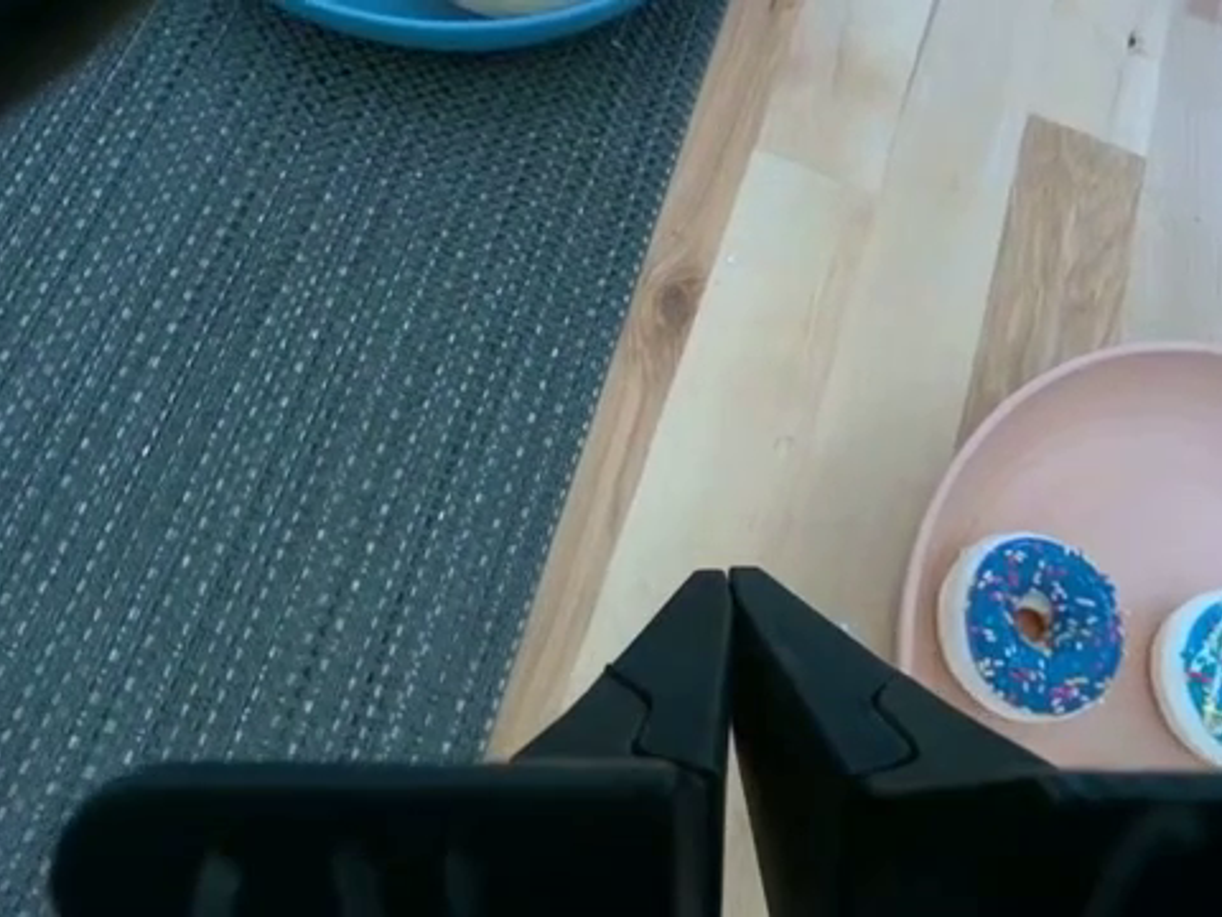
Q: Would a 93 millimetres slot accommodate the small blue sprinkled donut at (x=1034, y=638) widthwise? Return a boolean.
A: true
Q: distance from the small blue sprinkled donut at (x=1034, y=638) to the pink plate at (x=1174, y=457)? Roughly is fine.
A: 82 millimetres
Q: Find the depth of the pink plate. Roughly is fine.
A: 250 millimetres
